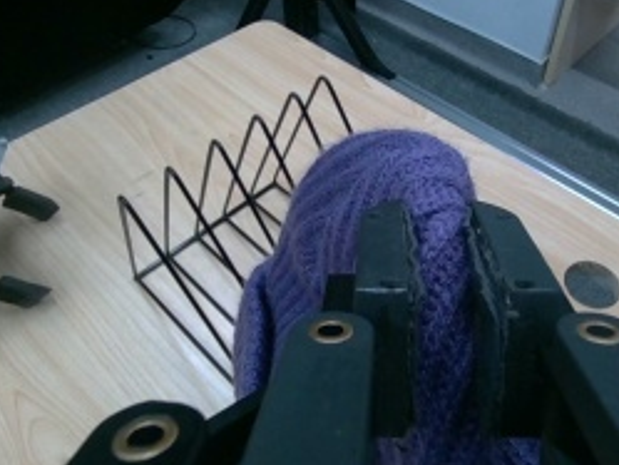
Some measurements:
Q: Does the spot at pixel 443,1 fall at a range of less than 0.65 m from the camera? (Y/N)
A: N
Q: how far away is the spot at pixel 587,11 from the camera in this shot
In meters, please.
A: around 1.40 m
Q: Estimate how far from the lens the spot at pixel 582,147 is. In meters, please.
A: around 1.36 m
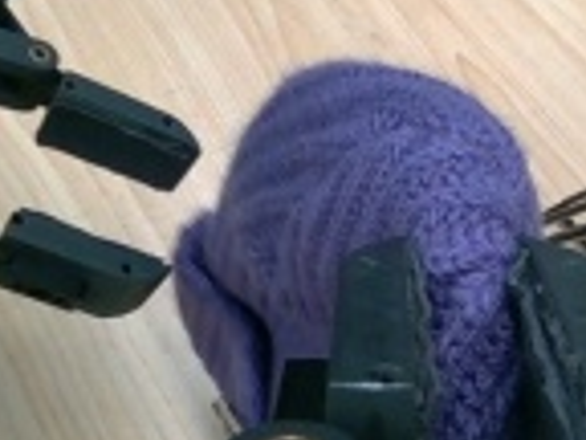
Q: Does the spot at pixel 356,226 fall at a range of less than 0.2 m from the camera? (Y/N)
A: Y
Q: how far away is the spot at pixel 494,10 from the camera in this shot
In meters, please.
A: around 0.42 m
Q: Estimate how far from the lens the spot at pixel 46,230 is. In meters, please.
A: around 0.21 m
